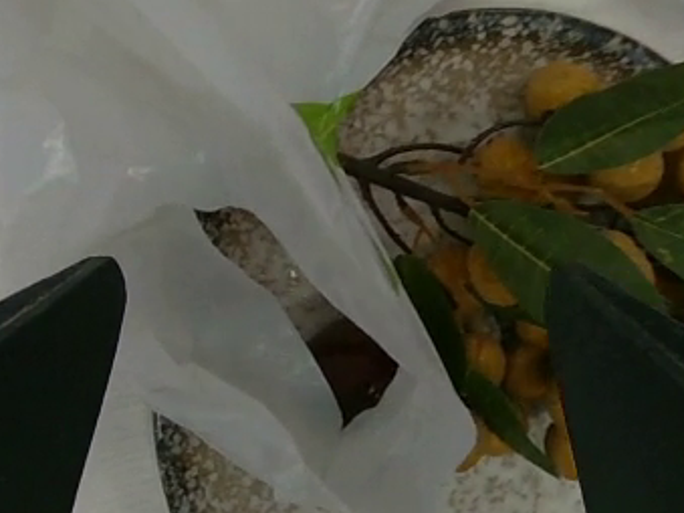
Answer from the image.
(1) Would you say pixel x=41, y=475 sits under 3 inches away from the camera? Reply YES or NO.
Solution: NO
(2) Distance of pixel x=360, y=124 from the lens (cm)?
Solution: 28.3 centimeters
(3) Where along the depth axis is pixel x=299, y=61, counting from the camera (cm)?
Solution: 19.4 centimeters
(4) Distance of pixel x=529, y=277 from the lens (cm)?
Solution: 22.5 centimeters
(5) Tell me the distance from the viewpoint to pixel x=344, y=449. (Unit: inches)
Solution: 10.0 inches
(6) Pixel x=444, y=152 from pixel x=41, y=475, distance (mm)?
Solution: 211 millimeters
